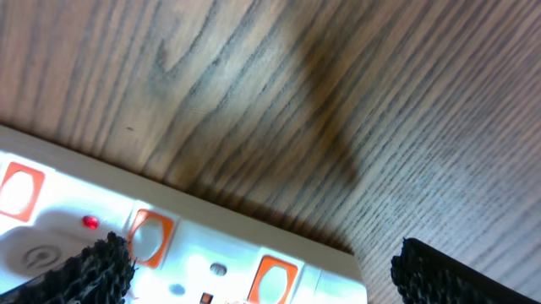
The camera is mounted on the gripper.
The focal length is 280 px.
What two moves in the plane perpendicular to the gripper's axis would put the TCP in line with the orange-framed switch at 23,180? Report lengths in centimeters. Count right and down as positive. (-9.9, -1.4)
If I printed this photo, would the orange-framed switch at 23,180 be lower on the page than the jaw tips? no
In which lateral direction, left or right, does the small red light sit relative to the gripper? left
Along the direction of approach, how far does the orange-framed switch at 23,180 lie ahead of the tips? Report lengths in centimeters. 2.2
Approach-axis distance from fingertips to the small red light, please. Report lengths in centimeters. 1.5
